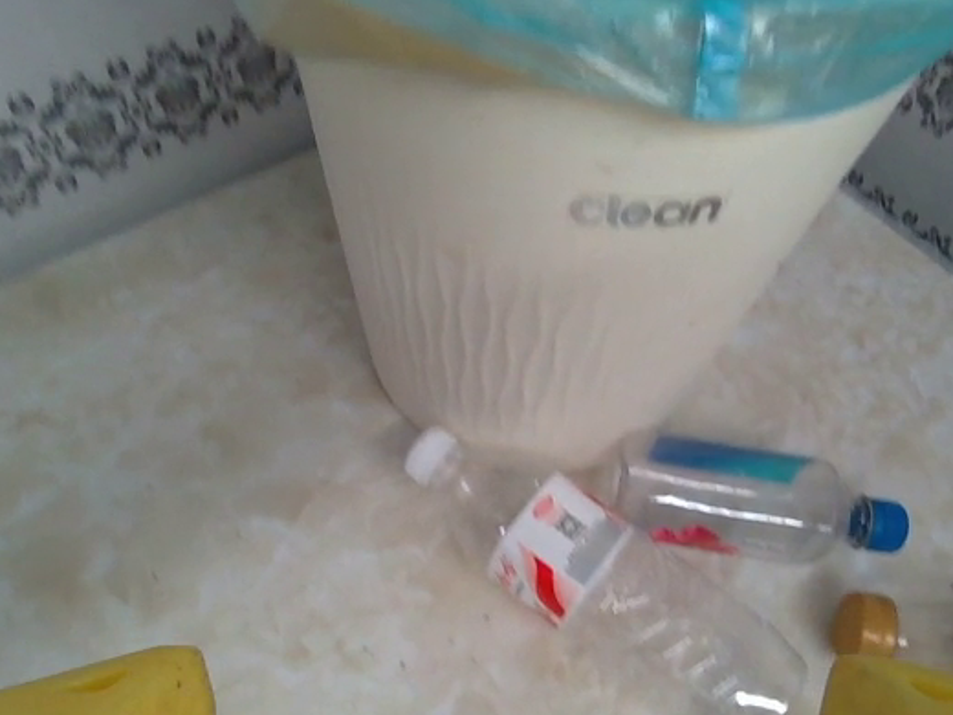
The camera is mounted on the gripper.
If the picture were gradually cropped from its left side, which of the white cap at 431,457 or the blue-capped bottle at 744,499 would survive longer?
[a] the white cap
[b] the blue-capped bottle
Answer: [b] the blue-capped bottle
Sorting the blue-capped bottle at 744,499 and the white cap at 431,457 by pixel x in ascending order, which comes first, the blue-capped bottle at 744,499 or the white cap at 431,457?
[a] the white cap
[b] the blue-capped bottle
Answer: [a] the white cap
